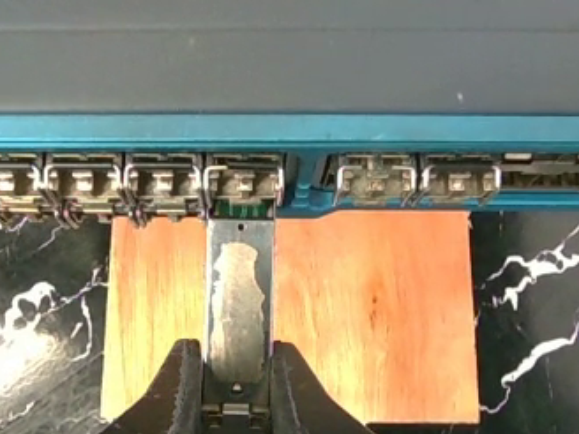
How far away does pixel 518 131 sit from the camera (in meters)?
0.120

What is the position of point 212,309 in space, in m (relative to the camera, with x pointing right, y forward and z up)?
(-0.015, 0.133, -0.018)

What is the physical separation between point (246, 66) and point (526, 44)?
49 mm

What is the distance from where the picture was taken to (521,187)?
5.90 inches

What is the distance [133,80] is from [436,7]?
5.5 cm

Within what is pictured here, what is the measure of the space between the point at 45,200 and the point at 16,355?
335 mm

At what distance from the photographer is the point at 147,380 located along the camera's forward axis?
406mm

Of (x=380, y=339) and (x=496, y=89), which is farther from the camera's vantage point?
(x=380, y=339)

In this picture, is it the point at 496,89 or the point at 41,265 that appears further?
the point at 41,265

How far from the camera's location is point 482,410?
16.15 inches

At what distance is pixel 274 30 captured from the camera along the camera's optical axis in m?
0.123

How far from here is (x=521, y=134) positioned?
0.119 m

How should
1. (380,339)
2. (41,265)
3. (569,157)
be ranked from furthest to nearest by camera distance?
(41,265)
(380,339)
(569,157)

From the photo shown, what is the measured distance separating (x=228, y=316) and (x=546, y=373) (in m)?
0.337

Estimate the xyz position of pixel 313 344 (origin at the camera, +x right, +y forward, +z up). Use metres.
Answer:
(0.014, 0.411, -0.077)

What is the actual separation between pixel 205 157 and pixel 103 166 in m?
0.018

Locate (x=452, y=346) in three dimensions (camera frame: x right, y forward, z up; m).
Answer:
(0.096, 0.411, -0.077)

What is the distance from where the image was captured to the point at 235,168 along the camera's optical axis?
12.2 centimetres

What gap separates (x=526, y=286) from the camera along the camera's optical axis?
0.433 metres

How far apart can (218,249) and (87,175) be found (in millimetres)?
28

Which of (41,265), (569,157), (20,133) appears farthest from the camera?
(41,265)

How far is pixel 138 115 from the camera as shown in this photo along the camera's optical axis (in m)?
0.117

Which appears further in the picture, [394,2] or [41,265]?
[41,265]
